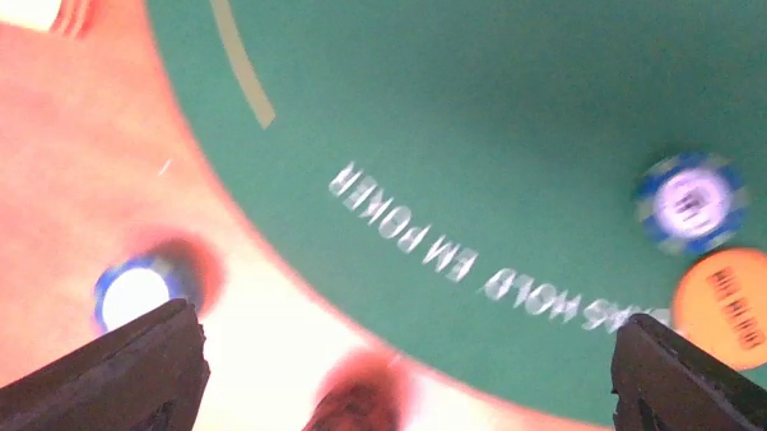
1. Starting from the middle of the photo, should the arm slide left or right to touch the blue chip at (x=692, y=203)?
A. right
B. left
A
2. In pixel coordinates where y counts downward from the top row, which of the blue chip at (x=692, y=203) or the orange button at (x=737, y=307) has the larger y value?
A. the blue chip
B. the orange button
B
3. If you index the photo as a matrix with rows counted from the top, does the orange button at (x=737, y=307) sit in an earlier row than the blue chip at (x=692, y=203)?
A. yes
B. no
B
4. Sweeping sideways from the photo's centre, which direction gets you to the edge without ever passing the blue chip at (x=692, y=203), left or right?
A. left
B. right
A
